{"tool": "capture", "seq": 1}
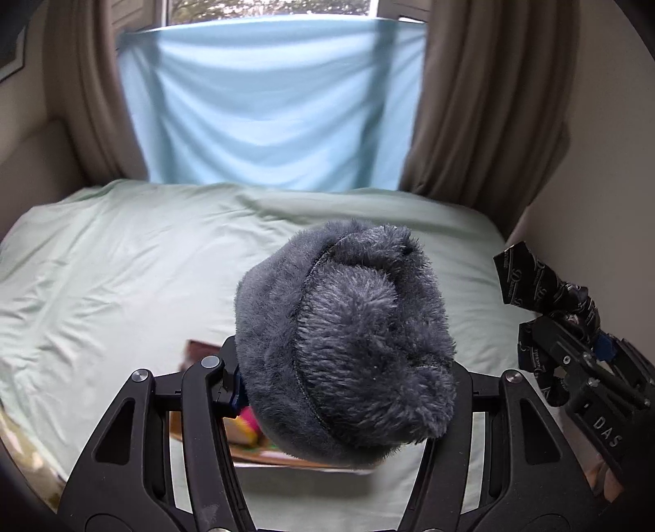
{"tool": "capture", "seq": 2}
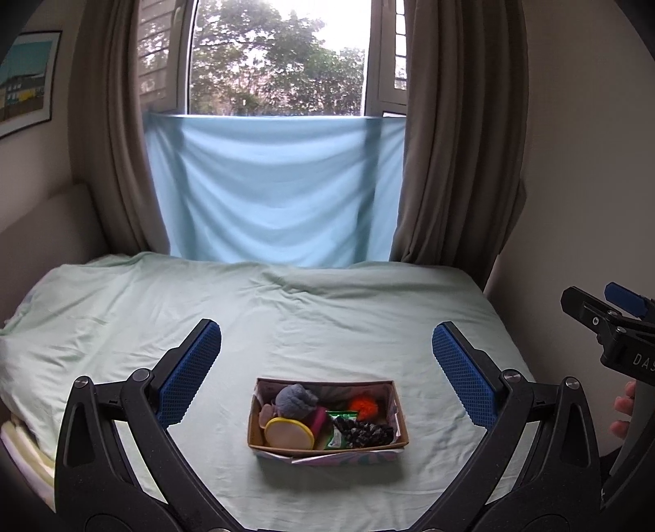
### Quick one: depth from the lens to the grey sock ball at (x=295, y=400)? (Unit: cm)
about 44.1 centimetres

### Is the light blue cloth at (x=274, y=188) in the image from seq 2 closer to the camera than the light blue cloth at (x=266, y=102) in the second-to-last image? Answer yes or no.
no

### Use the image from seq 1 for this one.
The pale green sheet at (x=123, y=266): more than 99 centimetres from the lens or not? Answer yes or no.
no

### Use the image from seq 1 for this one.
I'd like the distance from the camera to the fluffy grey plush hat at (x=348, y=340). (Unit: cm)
about 5.8 centimetres

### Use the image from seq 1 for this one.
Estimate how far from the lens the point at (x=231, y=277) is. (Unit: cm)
about 56.4 centimetres

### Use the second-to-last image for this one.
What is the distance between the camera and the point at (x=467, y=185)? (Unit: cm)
about 80.9 centimetres

